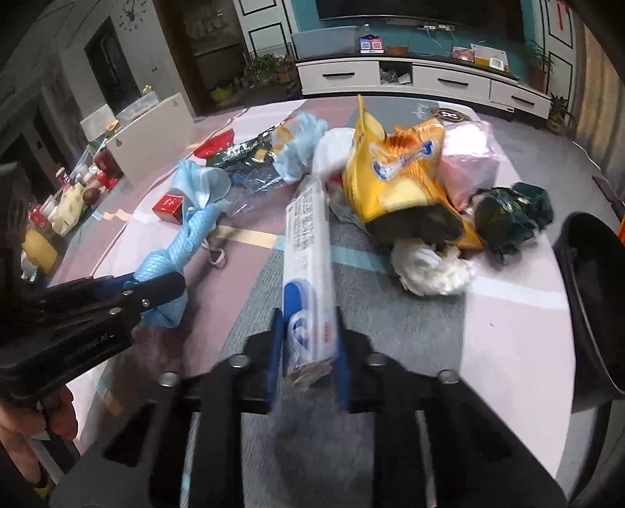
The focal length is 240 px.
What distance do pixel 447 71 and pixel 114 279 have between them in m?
1.920

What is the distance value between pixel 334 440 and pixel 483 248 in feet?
0.561

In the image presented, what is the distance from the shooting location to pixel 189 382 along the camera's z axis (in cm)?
6.6

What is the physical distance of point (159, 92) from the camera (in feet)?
6.533

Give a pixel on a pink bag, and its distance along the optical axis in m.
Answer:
(468, 164), 0.158 m

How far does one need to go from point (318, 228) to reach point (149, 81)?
3.336 meters

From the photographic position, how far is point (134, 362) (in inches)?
5.92

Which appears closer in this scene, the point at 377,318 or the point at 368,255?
the point at 377,318

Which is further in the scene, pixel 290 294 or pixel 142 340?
pixel 142 340

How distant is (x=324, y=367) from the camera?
0.341 ft

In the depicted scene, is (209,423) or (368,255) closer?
(209,423)

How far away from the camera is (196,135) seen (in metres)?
0.432

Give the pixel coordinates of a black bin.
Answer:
[589,296]

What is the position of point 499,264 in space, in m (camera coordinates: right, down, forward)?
(0.149, 0.008, 0.146)

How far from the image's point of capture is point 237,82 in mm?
2771

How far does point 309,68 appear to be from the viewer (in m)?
1.377

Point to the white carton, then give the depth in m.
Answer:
[308, 250], 0.132 m

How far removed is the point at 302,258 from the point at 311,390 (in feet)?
0.257

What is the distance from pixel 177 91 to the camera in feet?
6.495

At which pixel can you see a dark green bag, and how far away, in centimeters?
(512,218), 11.5 centimeters

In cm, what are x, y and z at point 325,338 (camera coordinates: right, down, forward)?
(0.7, 3.7, 10.2)
